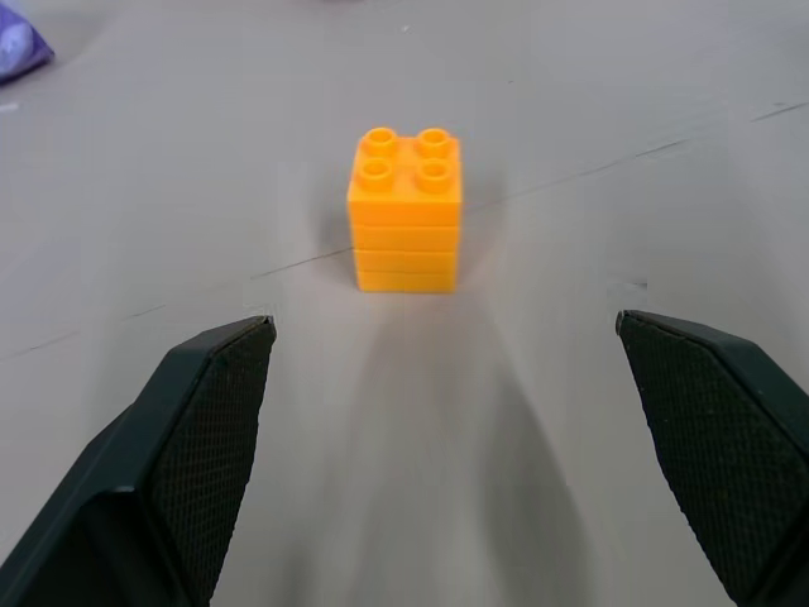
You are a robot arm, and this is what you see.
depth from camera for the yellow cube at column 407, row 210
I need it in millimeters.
141 mm
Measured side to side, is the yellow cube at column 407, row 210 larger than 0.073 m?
no
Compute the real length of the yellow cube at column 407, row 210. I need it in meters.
0.05 m
